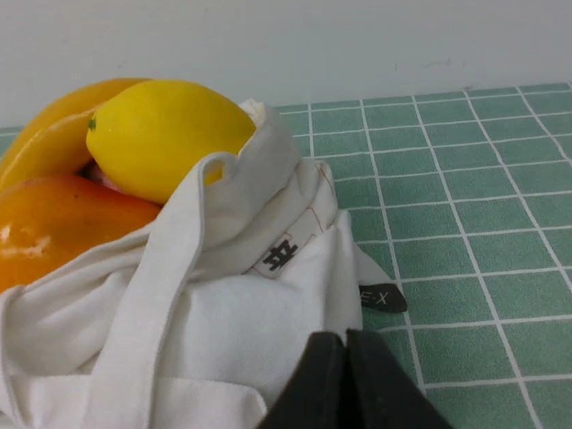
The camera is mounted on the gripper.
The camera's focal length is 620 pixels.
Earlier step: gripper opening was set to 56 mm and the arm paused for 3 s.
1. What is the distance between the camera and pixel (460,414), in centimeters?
26.9 centimetres
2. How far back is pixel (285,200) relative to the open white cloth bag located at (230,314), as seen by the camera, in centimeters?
6.4 centimetres
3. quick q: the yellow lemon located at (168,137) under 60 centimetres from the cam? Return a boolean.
true
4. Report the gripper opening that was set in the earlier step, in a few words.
56 mm
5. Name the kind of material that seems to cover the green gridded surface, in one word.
Tiles
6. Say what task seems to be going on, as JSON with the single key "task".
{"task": "packing or unpacking fruit with a bag"}
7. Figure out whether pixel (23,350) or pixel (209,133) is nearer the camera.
pixel (23,350)
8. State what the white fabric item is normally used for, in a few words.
Carrying things such as groceries
